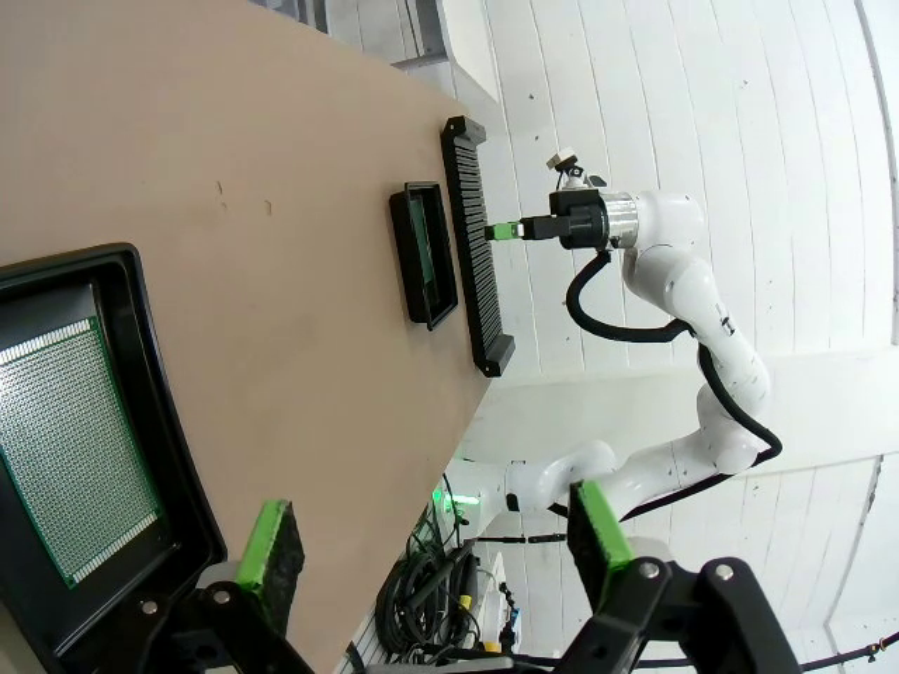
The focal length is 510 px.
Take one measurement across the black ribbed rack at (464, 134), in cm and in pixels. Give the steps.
True size ≈ 47.7 cm
Edges: (460, 116), (495, 375)
Size in the image = sqrt((495 - 460)^2 + (375 - 116)^2) = 261 px
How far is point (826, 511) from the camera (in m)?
1.95
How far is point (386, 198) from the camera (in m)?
0.60
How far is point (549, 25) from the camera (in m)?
1.78
